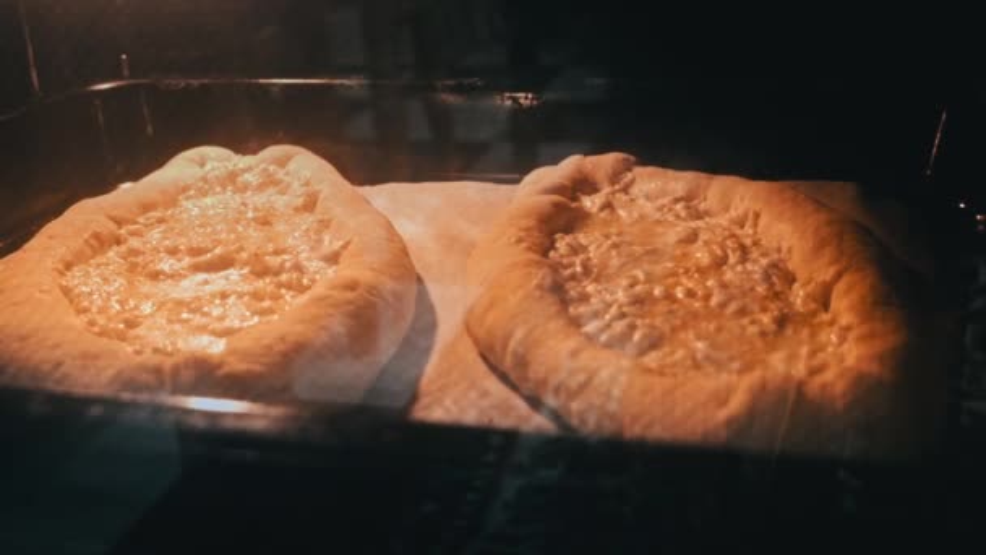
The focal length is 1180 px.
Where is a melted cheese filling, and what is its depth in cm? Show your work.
Pixel: (688, 288)
Opposite edges: (555, 239), (837, 349)
Size in the image = sqrt((837 - 555)^2 + (349 - 239)^2) = 303 px
True size: about 12.7 cm
Distance from the camera = focal length * true size / size in the image = 1180 * 12.7 / 303 = 49.5 cm
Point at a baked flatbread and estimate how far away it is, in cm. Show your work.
Pixel: (701, 314)
Opposite edges: (474, 255), (938, 375)
Size in the image = sqrt((938 - 474)^2 + (375 - 255)^2) = 479 px
True size: about 19.3 cm
Distance from the camera = focal length * true size / size in the image = 1180 * 19.3 / 479 = 47.5 cm
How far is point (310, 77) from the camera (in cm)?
63.9
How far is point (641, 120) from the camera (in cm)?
57.8
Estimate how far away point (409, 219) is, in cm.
59.2
